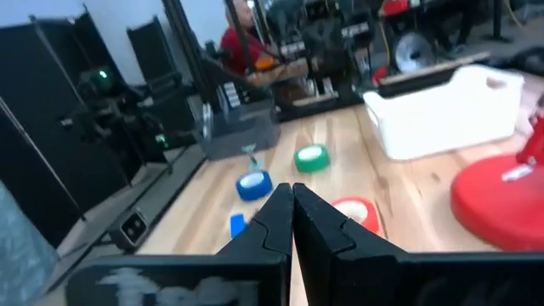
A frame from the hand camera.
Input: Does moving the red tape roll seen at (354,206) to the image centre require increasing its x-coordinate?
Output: no
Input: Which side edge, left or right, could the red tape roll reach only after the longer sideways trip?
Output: left
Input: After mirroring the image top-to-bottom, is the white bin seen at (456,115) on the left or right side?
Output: right
